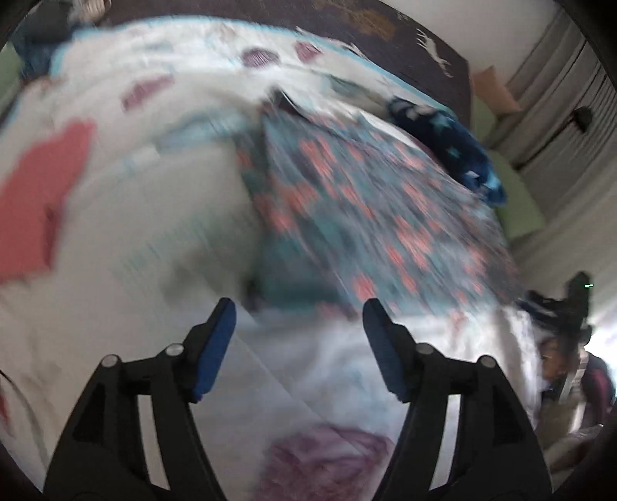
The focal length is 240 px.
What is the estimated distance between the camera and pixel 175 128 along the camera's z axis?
23.5 cm

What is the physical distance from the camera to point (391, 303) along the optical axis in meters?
0.172

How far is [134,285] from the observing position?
13.3 cm

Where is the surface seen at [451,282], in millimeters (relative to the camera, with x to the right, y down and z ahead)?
(167, 42, 218)

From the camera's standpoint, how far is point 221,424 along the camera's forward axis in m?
0.099

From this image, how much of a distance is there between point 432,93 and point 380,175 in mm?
928

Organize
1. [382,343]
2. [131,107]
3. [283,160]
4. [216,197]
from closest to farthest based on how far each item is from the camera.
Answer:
[382,343]
[216,197]
[283,160]
[131,107]

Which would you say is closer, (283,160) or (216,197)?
(216,197)

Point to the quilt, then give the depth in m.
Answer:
[161, 239], 0.154 m

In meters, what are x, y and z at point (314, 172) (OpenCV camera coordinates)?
(0.014, -0.065, 0.209)

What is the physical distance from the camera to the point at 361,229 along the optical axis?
20.0 centimetres

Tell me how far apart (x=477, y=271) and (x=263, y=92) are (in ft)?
1.309

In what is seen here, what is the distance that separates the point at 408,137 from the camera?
1.443 feet

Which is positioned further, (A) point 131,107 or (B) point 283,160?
(A) point 131,107

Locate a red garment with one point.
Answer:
[42,192]

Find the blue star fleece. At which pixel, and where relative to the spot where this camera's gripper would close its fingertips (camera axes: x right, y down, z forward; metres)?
[455, 154], offset (0.323, -0.218, 0.254)

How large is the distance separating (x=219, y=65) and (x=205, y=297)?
552mm

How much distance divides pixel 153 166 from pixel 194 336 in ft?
0.616

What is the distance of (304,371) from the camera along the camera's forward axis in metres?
0.121

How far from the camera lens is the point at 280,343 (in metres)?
0.126

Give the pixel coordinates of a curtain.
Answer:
(554, 96)
